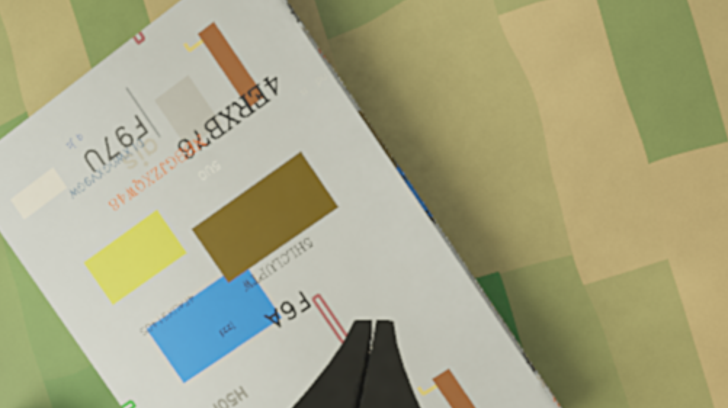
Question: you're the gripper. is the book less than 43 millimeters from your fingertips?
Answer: No

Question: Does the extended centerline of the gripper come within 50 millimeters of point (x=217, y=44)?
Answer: No

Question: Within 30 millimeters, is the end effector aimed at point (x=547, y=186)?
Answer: No

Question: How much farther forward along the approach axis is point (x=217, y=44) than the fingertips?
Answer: The approach depth from the fingertips to point (x=217, y=44) is about 58 millimeters.

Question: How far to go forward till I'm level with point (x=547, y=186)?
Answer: The approach-axis offset between the TCP and point (x=547, y=186) is 50 millimeters.

